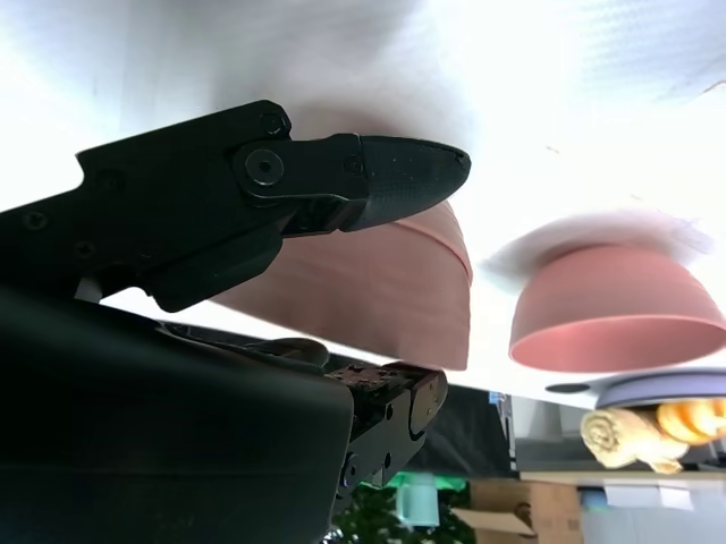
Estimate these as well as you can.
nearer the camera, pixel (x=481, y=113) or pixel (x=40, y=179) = pixel (x=481, y=113)
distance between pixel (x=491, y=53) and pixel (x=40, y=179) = 9 inches
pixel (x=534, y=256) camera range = 12 inches
